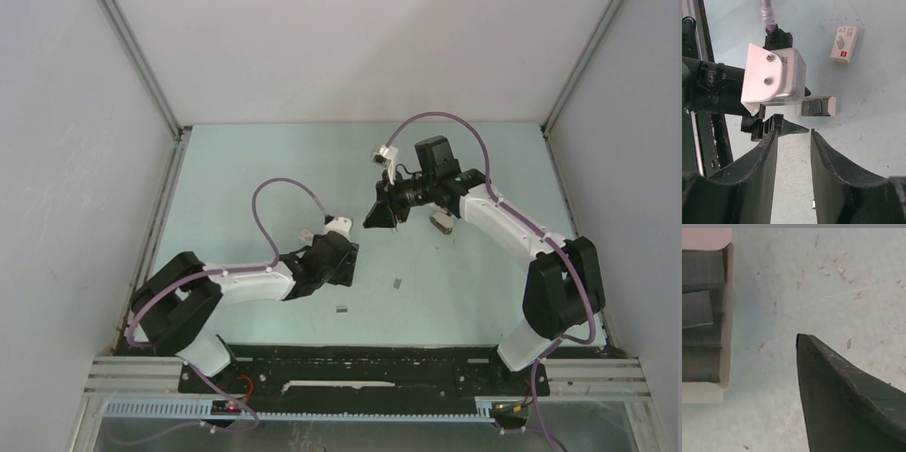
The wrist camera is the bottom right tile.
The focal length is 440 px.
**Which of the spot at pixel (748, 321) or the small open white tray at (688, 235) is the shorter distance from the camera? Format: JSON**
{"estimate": "small open white tray at (688, 235)"}

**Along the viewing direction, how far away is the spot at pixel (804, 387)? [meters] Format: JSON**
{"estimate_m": 0.139}

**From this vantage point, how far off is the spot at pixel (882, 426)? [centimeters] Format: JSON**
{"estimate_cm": 7.9}

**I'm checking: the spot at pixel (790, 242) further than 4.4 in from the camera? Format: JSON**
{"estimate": true}

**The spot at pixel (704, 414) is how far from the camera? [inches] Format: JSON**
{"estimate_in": 6.8}

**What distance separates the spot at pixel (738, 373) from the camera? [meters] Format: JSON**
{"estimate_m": 0.172}

